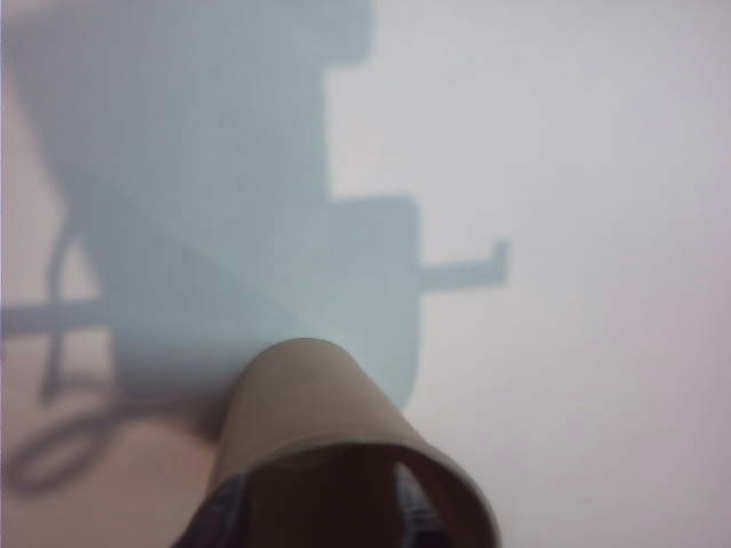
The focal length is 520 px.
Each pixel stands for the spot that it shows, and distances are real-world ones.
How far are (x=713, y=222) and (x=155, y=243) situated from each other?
0.759 ft

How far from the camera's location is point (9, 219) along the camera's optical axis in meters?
0.17

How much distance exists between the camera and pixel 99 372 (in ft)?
0.60

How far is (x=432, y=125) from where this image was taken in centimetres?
19.2

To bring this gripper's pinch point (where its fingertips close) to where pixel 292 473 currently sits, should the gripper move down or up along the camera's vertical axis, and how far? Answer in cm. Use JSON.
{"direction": "down", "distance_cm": 3.6}

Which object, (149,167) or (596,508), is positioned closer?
(149,167)

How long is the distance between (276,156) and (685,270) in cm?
18.5

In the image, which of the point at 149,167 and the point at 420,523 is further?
the point at 149,167

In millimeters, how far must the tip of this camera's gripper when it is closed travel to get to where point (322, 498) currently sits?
90

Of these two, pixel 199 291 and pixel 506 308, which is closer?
pixel 199 291

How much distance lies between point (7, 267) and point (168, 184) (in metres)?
0.06

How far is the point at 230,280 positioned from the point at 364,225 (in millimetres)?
53

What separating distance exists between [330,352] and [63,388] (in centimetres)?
9.3

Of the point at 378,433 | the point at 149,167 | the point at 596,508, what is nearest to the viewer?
the point at 378,433

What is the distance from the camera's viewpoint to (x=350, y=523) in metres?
0.16

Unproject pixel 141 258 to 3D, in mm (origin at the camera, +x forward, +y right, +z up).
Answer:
(178, -79, 5)

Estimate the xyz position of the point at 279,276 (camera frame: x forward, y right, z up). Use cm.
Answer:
(19.0, -3.4, -0.2)

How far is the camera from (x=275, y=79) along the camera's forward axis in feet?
0.58

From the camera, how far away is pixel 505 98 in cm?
19.6

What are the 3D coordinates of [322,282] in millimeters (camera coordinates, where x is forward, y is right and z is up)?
(195, -19, -4)

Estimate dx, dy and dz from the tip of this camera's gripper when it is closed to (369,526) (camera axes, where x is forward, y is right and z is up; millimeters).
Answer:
(62, 8, -40)

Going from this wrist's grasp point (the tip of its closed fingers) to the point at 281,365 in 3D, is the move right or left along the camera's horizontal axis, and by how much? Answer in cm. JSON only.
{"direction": "left", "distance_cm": 2.0}

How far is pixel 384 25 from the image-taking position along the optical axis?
0.591ft

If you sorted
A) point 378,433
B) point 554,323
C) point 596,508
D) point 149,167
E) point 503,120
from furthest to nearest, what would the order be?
point 596,508 → point 554,323 → point 503,120 → point 149,167 → point 378,433

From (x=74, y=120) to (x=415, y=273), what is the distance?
0.13m

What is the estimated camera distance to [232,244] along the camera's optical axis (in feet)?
0.60

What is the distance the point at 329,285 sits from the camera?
19.6 centimetres
